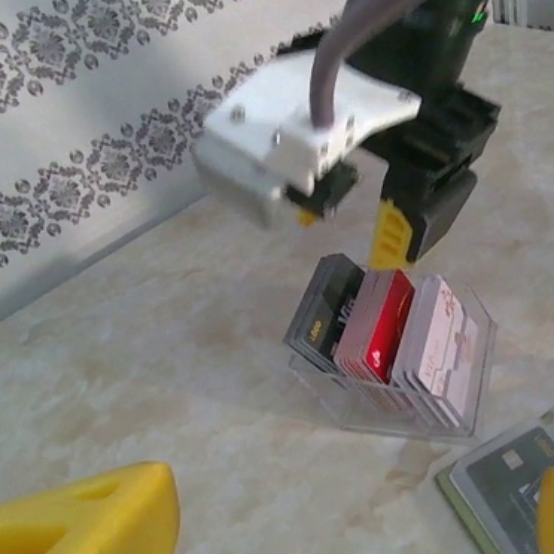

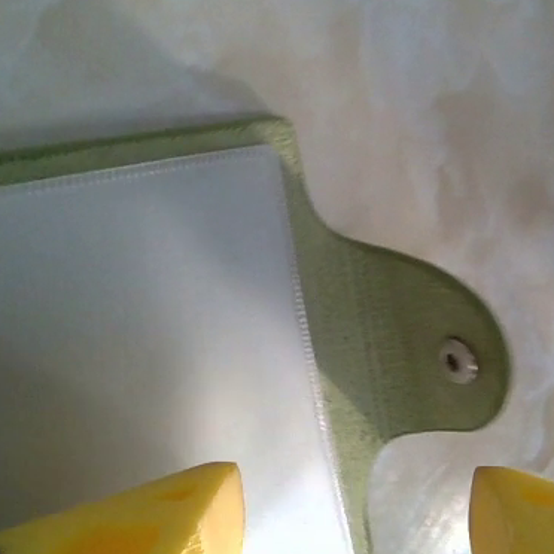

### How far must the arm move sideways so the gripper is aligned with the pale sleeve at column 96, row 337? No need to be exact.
4 cm left

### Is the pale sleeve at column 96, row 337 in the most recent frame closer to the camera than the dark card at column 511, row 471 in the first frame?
yes

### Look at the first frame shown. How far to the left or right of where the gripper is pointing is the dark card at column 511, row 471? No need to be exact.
9 cm right

